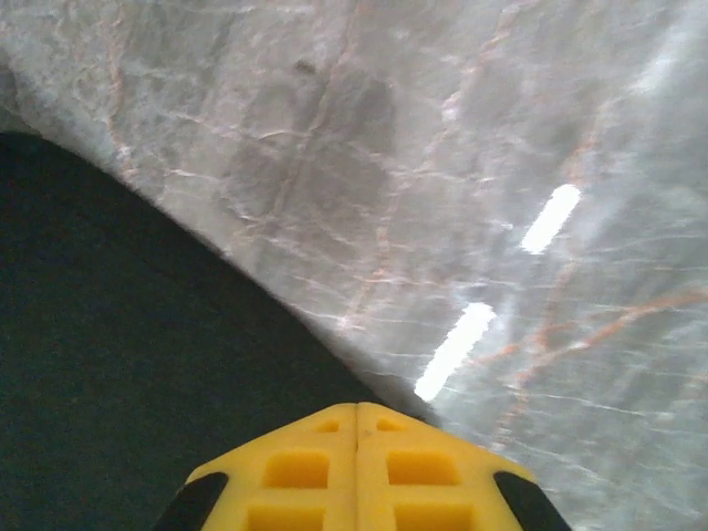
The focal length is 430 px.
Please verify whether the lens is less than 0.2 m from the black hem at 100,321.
Yep
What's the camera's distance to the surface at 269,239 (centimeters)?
12.5 cm
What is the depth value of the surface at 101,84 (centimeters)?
11.1 cm
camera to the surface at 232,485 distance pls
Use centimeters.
6.0 cm
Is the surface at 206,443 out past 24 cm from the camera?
Nope
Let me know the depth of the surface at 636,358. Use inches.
5.6 in
